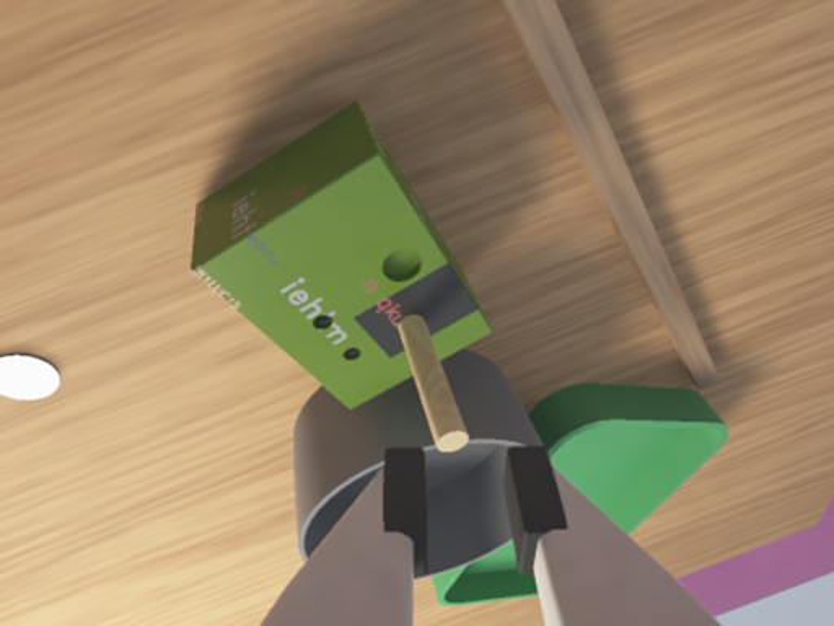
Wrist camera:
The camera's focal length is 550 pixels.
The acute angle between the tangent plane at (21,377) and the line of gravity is 90 degrees.
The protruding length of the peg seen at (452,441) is 4.7 centimetres.
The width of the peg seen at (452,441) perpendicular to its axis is 0.9 centimetres.
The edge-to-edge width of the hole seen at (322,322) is 0.6 centimetres.
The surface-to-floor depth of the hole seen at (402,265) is 0.4 centimetres.
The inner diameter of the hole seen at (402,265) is 1.2 centimetres.
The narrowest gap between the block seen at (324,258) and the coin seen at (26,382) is 8.3 centimetres.
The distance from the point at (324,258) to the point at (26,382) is 13.1 centimetres.
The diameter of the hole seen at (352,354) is 0.6 centimetres.
